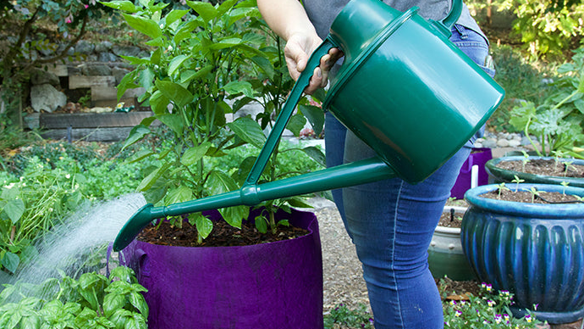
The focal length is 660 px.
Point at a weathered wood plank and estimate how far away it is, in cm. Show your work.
Location: (92, 119)
Endpoints: (40, 122), (151, 114)
Apparent span = sqrt((151 - 40)**2 + (122 - 114)**2) = 111 px
Real span ~ 71.0 cm
Distance = focal length * real span / apparent span = 660 * 71.0 / 111 = 422.2 cm
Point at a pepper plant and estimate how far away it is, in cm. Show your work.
Location: (201, 95)
Endpoints: (200, 241), (203, 2)
Apparent span = sqrt((203 - 200)**2 + (241 - 2)**2) = 239 px
Real span ~ 47.1 cm
Distance = focal length * real span / apparent span = 660 * 47.1 / 239 = 130.1 cm
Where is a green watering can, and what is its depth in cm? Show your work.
Location: (374, 105)
Endpoints: (113, 248), (459, 51)
Apparent span = sqrt((459 - 113)**2 + (248 - 51)**2) = 398 px
Real span ~ 55.5 cm
Distance = focal length * real span / apparent span = 660 * 55.5 / 398 = 92.0 cm
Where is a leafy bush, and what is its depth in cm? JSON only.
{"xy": [45, 320], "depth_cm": 112.5}
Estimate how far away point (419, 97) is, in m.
0.906
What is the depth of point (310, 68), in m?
0.972
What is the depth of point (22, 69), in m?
4.209
